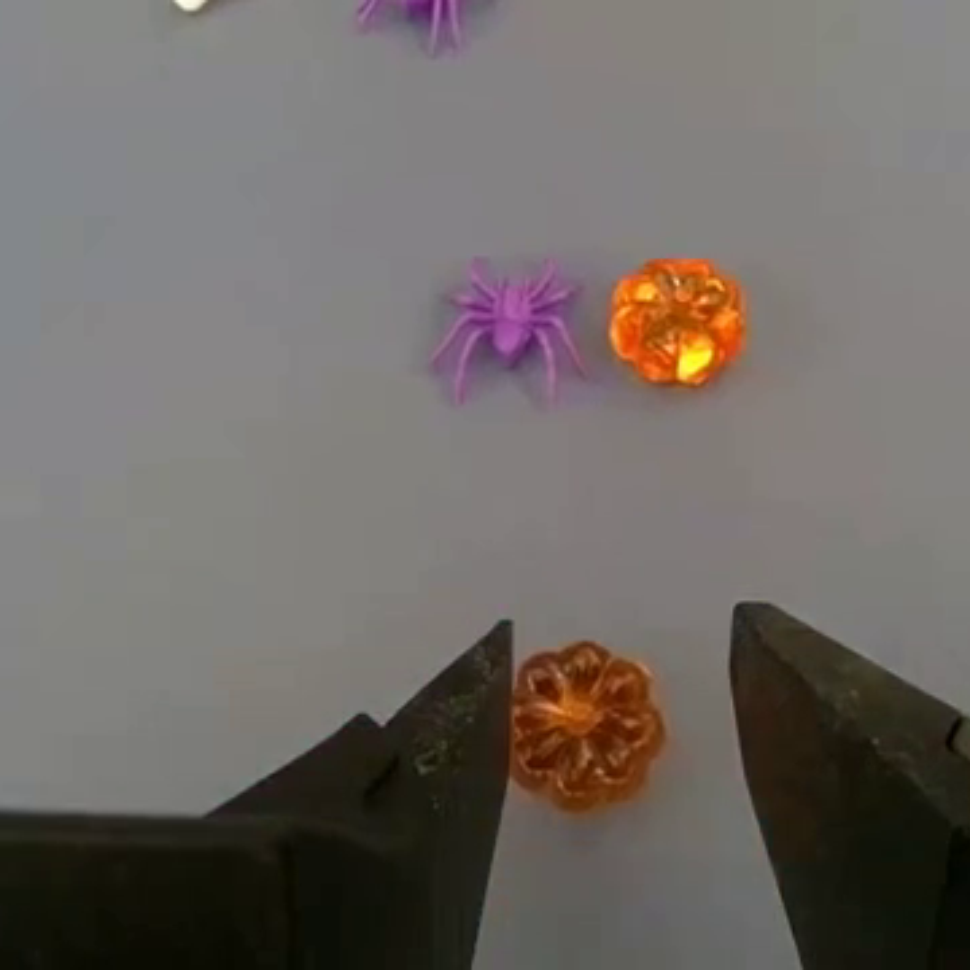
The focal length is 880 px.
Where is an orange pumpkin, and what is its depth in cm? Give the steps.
Position in the image: (586, 726)
Opposite edges: (588, 642), (588, 809)
Apparent span = 809 − 642 = 167 px
Actual span ≈ 2.3 cm
Depth = focal length × actual span ÷ apparent span = 880 × 2.3 ÷ 167 = 12.1 cm
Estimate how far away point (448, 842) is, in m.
0.064
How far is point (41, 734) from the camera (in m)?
0.132
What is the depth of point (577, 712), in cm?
12.5
